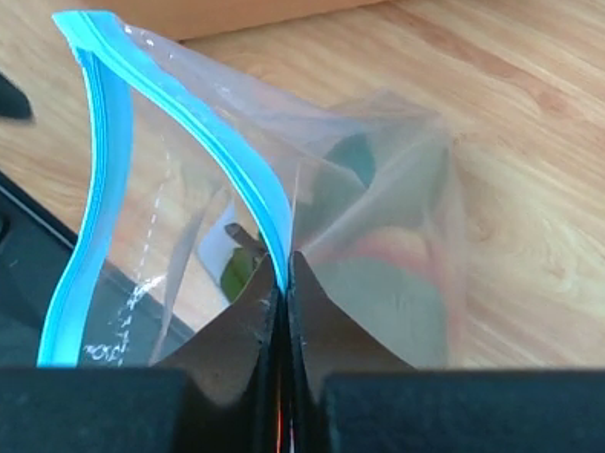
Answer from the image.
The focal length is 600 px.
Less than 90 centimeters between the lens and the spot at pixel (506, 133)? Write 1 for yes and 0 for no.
1
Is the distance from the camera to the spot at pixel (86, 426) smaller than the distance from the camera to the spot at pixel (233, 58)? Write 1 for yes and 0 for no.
1
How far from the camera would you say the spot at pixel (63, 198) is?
Approximately 45.6 centimeters.
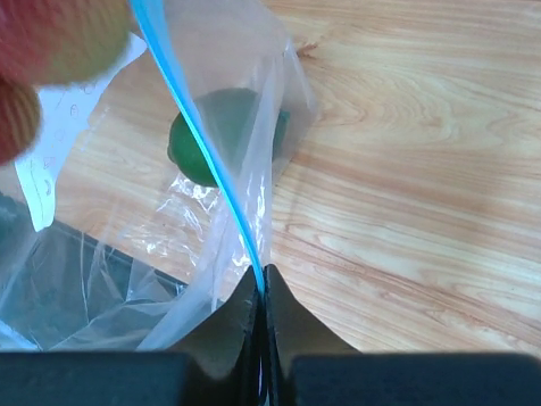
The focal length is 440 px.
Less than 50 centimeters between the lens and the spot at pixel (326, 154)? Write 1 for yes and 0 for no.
1
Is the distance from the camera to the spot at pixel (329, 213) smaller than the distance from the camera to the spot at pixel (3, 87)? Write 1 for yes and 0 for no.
0
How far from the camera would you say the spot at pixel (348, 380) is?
Approximately 3.2 centimeters.
